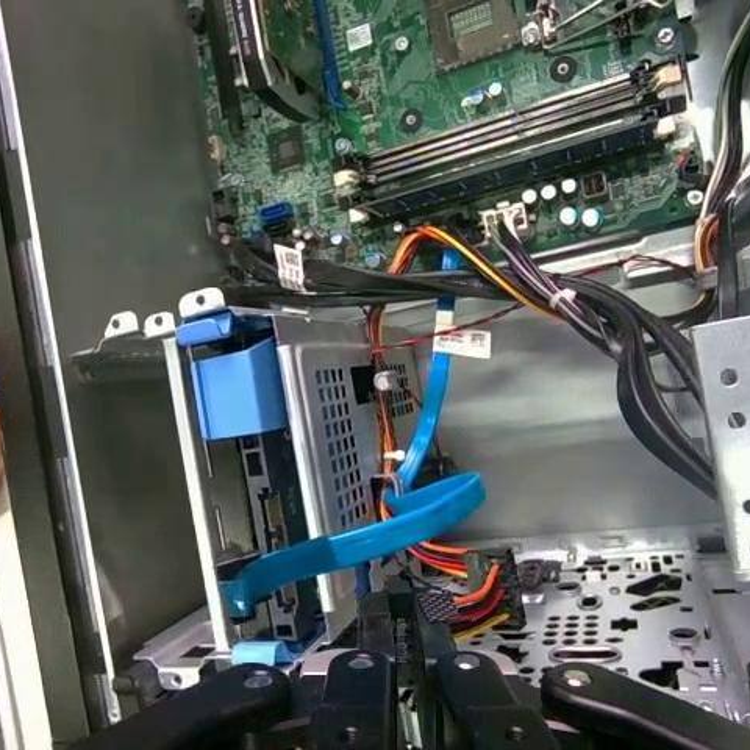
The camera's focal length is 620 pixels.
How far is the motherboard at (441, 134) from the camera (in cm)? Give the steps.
Physical span ≈ 25.3 cm
Edge pixels: (210, 134), (692, 134)
Span in pixels = 692 − 210 = 482 px
Distance = focal length × physical span / span in pixels = 620 × 25.3 / 482 = 32.5 cm
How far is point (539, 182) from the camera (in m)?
0.29
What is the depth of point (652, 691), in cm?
10.4
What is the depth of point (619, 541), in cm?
30.4
